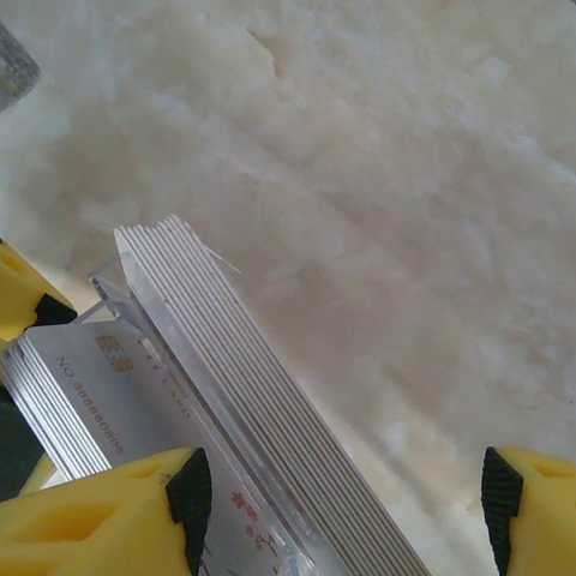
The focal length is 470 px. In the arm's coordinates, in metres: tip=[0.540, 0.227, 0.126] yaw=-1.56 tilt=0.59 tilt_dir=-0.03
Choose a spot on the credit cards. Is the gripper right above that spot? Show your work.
Credit cards: pixel (243, 402)
Going straight down, the gripper lands at: (347, 467)
Error right in the image ≈ -0.021 m
Error up in the image ≈ 0.014 m
Image right, in the arm's axes = (cos(yaw), sin(yaw)) = (cos(-1.56), sin(-1.56)) = (0.011, -1.000)
Image up, in the arm's axes = (-sin(yaw), cos(yaw)) = (1.000, 0.011)
Move = error right × image right + error up × image up = -0.021 × (0.011, -1.000) + 0.014 × (1.000, 0.011) = (0.014, 0.021) m
Goal = tip + move = (0.540, 0.227) + (0.014, 0.021) = (0.554, 0.248) m
Distance to move = √(0.014² + 0.021²) = 0.025 m
Lined up (within 0.02 m)? 0.025 ≥ 0.02, so no
